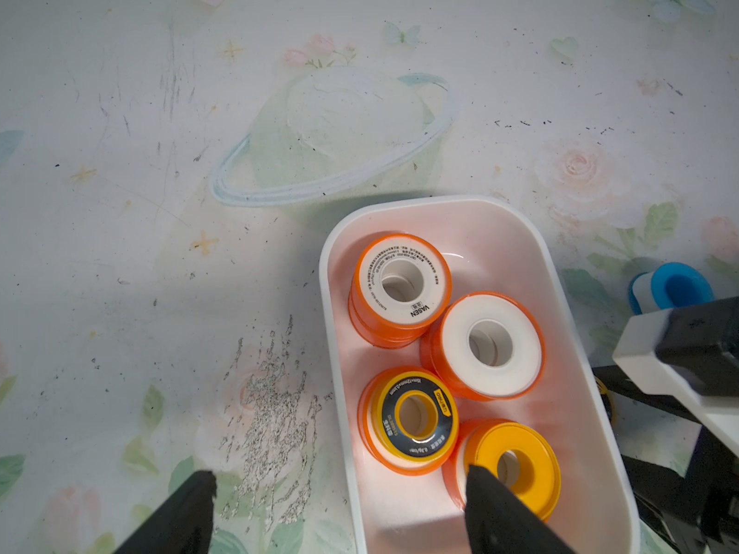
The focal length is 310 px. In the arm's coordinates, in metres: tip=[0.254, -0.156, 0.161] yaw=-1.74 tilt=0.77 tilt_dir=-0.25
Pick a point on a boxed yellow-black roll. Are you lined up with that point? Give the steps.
Boxed yellow-black roll: at (416, 414)
Spot straight below the gripper: (323, 426)
Error right in the picture ~ 0.064 m
Error up in the picture ~ 0.010 m
Picture right, in the arm's axes = (cos(yaw), sin(yaw)) = (cos(-1.74), sin(-1.74)) = (-0.168, -0.986)
Picture up, in the arm's axes = (-sin(yaw), cos(yaw)) = (0.986, -0.168)
Move = error right * picture right + error up * picture up = 0.064 * (-0.168, -0.986) + 0.010 * (0.986, -0.168) = (-0.001, -0.065) m
Target = tip + move = (0.254, -0.156) + (-0.001, -0.065) = (0.253, -0.221) m
Length of the move = sqrt((-0.001)**2 + (-0.065)**2) = 0.065 m
Lined up (within 0.02 m)? 0.065 >= 0.02, so no
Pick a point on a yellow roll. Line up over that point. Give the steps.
Yellow roll: at (516, 460)
Spot straight below the gripper: (323, 426)
Error right in the picture ~ 0.136 m
Error up in the picture ~ -0.019 m
Picture right, in the arm's axes = (cos(yaw), sin(yaw)) = (cos(-1.74), sin(-1.74)) = (-0.168, -0.986)
Picture up, in the arm's axes = (-sin(yaw), cos(yaw)) = (0.986, -0.168)
Move = error right * picture right + error up * picture up = 0.136 * (-0.168, -0.986) + (-0.019) * (0.986, -0.168) = (-0.042, -0.131) m
Target = tip + move = (0.254, -0.156) + (-0.042, -0.131) = (0.212, -0.287) m
Length of the move = sqrt((-0.042)**2 + (-0.131)**2) = 0.138 m
Lined up to begin with (within 0.02 m)? 0.138 >= 0.02, so no
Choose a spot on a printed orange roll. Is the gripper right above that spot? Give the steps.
Printed orange roll: at (402, 283)
Spot straight below the gripper: (323, 426)
Error right in the picture ~ 0.060 m
Error up in the picture ~ 0.101 m
Picture right, in the arm's axes = (cos(yaw), sin(yaw)) = (cos(-1.74), sin(-1.74)) = (-0.168, -0.986)
Picture up, in the arm's axes = (-sin(yaw), cos(yaw)) = (0.986, -0.168)
Move = error right * picture right + error up * picture up = 0.060 * (-0.168, -0.986) + 0.101 * (0.986, -0.168) = (0.090, -0.076) m
Target = tip + move = (0.254, -0.156) + (0.090, -0.076) = (0.344, -0.232) m
Length of the move = sqrt(0.090**2 + (-0.076)**2) = 0.118 m
Lined up (within 0.02 m)? 0.118 >= 0.02, so no
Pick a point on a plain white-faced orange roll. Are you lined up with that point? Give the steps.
Plain white-faced orange roll: at (490, 343)
Spot straight below the gripper: (323, 426)
Error right in the picture ~ 0.129 m
Error up in the picture ~ 0.059 m
Picture right, in the arm's axes = (cos(yaw), sin(yaw)) = (cos(-1.74), sin(-1.74)) = (-0.168, -0.986)
Picture up, in the arm's axes = (-sin(yaw), cos(yaw)) = (0.986, -0.168)
Move = error right * picture right + error up * picture up = 0.129 * (-0.168, -0.986) + 0.059 * (0.986, -0.168) = (0.037, -0.137) m
Target = tip + move = (0.254, -0.156) + (0.037, -0.137) = (0.291, -0.293) m
Length of the move = sqrt(0.037**2 + (-0.137)**2) = 0.142 m
Lined up (within 0.02 m)? 0.142 >= 0.02, so no
